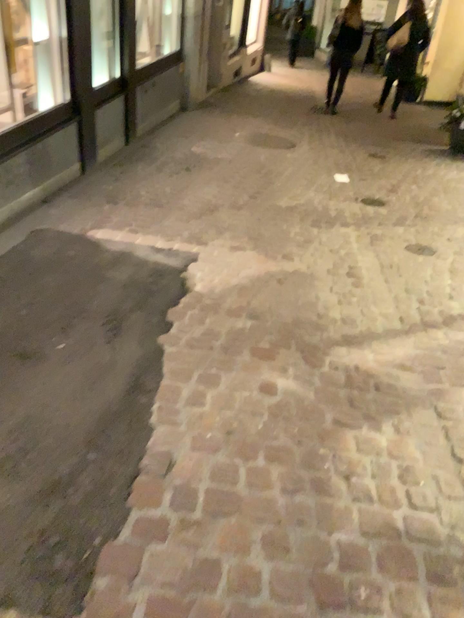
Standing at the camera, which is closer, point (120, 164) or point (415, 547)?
point (415, 547)

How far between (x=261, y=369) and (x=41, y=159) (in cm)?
215

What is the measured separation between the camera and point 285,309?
2.54m

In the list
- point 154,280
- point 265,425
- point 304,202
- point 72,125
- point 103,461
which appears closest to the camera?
point 103,461

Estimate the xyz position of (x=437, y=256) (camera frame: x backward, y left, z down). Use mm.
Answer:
(-3441, -1373, -309)

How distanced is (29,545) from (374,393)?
4.31ft

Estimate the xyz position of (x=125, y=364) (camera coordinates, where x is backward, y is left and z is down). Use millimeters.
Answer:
(-1984, 404, 239)

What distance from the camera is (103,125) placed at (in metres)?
4.47

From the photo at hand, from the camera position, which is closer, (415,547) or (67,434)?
(415,547)

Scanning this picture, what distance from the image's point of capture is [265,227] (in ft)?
11.7

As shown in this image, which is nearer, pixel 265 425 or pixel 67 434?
pixel 67 434

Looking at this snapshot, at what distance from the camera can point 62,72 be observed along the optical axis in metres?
4.15

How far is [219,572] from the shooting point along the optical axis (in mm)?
1278

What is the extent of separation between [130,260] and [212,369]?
1.02 m

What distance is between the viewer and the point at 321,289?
279 centimetres

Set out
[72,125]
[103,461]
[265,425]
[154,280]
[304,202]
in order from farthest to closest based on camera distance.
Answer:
[304,202]
[72,125]
[154,280]
[265,425]
[103,461]

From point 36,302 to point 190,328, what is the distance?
2.30 feet

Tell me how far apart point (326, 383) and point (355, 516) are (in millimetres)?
629

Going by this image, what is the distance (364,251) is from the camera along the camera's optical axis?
11.1 ft

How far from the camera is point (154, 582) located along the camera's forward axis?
124 centimetres

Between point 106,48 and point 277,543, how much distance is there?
427 cm

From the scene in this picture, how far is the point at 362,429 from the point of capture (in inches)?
71.9

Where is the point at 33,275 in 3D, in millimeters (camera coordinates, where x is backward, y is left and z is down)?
(-2512, 958, -132)
